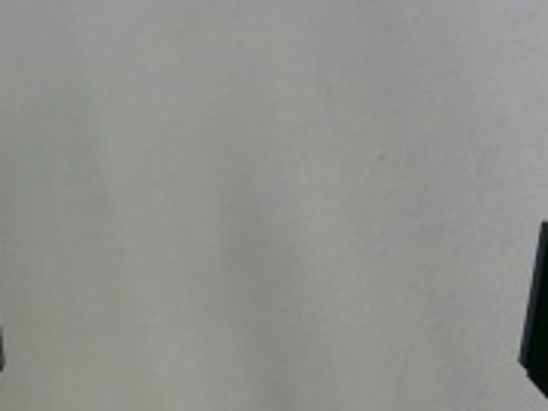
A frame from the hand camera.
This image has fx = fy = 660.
**Give the 3D distance separating pixel <369, 172> and pixel <86, 333>. Report lengths in cm. Round it.**
11 cm.

**Where along the depth axis is pixel <153, 266>, counting from the camera (cm)? Round it.**
23 cm.

**How far is pixel <153, 266> to pixel <391, 208> (cm)? Round it.**
9 cm.

**How far is pixel <25, 205> located from pixel <330, 153> (cm)? Round it.**
11 cm.

